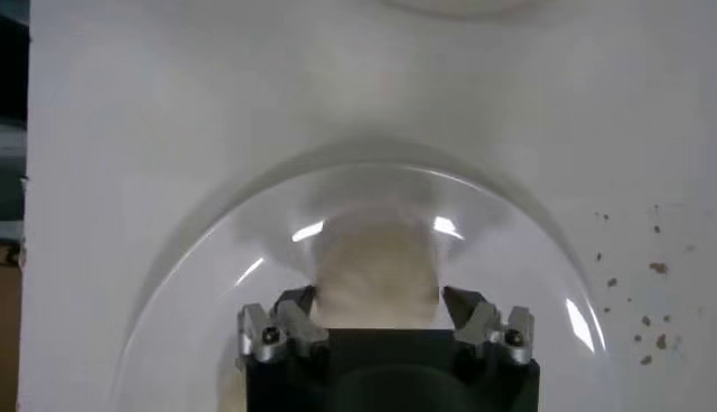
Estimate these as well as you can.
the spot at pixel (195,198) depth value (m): 0.243
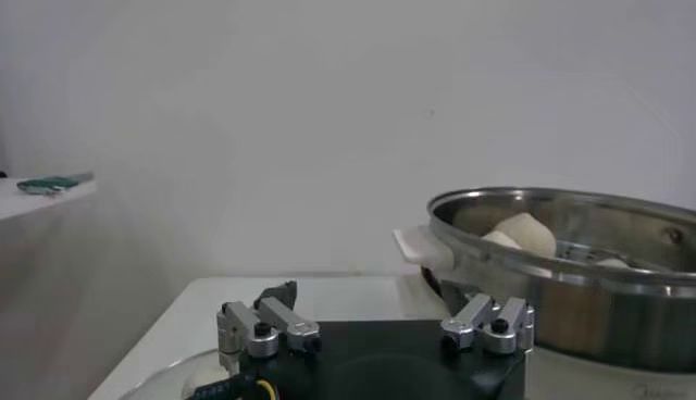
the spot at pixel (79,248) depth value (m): 0.707
